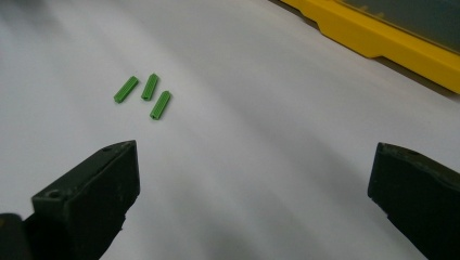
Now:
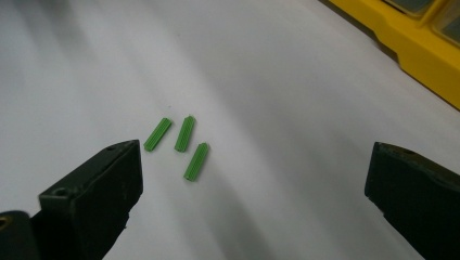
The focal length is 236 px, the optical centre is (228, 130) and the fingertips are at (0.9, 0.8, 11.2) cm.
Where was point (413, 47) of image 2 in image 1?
[325, 13]
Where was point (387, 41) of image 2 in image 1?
[309, 14]
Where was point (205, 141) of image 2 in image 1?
[167, 90]
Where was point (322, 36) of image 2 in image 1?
[261, 16]
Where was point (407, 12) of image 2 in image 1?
out of view
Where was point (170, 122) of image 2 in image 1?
[137, 80]
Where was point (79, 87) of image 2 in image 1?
[53, 62]
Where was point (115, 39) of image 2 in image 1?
[87, 26]
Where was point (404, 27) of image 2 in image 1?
[317, 0]
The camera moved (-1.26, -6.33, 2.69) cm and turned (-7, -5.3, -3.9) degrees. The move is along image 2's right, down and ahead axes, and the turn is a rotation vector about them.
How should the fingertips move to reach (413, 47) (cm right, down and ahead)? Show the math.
Same point in image 1: (325, 13)
Lens distortion: small
Without the rotation = (325, 13) rotated by (7, 5.3, 3.9) degrees = (370, -24)
Disparity in y = -24 - 47 = -71 px
Pixels from centre = -24 - 130 = -154 px
Depth = (focal length * move down - pixels from centre * move ahead) / disparity = (236 * (-6.33) - (-154) * 2.69) / (-71) = (-1493.88 - (-414.26)) / (-71) = -1079.62 / (-71) = 15.2 cm
Right of the camera ≈ 12.0 cm
Down from the camera ≈ -5.5 cm
From the fingertips = (right, down, depth) - fingertips = (12.0, -5.5, 15.2) - (0.9, 0.8, 11.2) = (11.1, -6.3, 4.0) cm
Between the fingers? no
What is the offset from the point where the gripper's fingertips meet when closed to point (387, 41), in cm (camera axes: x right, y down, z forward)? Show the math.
Same point in image 1: (309, 14)
Lens distortion: small
Without the rotation = (309, 14) rotated by (7, 5.3, 3.9) degrees = (351, -23)
Disparity in y = -23 - 41 = -64 px
Pixels from centre = -23 - 130 = -153 px
Depth = (focal length * move down - pixels from centre * move ahead) / disparity = (236 * (-6.33) - (-153) * 2.69) / (-64) = (-1493.88 - (-411.57)) / (-64) = -1082.31 / (-64) = 16.9 cm
Right of the camera ≈ 11.5 cm
Down from the camera ≈ -6.5 cm
From the fingertips = (right, down, depth) - fingertips = (11.5, -6.5, 16.9) - (0.9, 0.8, 11.2) = (10.6, -7.3, 5.7) cm
Between the fingers? no
